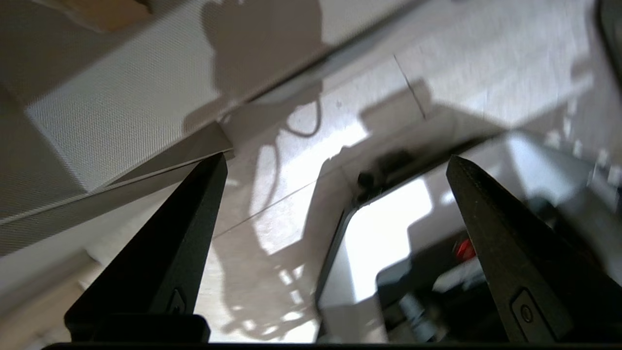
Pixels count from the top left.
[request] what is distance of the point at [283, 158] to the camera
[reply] It's 0.670 meters away.
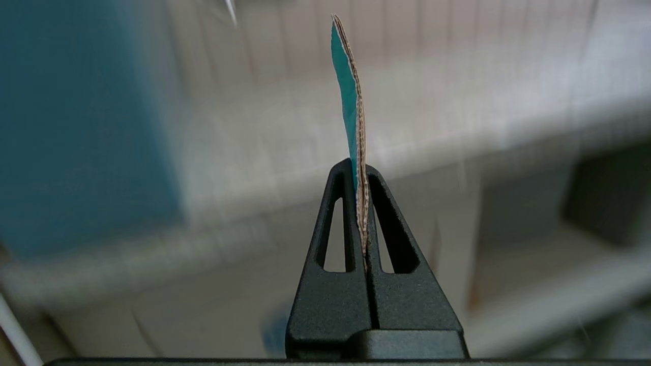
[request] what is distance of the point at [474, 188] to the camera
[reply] It's 0.330 meters away.
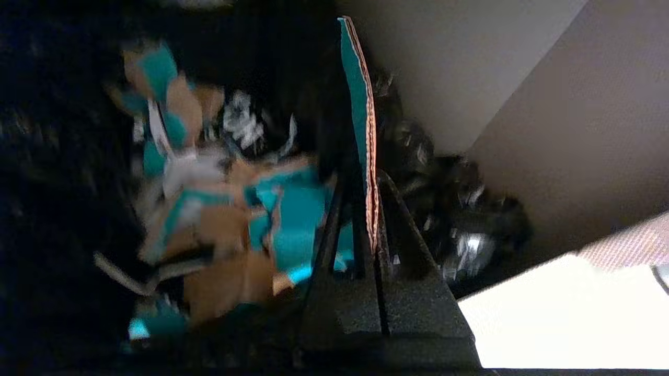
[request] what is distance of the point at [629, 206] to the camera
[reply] It's 0.186 meters away.
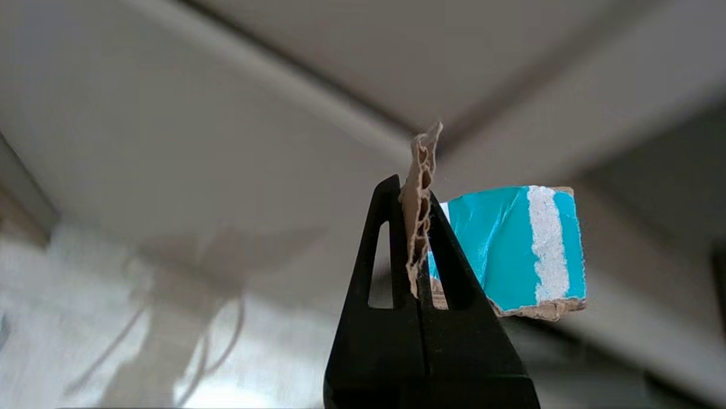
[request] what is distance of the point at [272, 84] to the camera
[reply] It's 0.226 meters away.
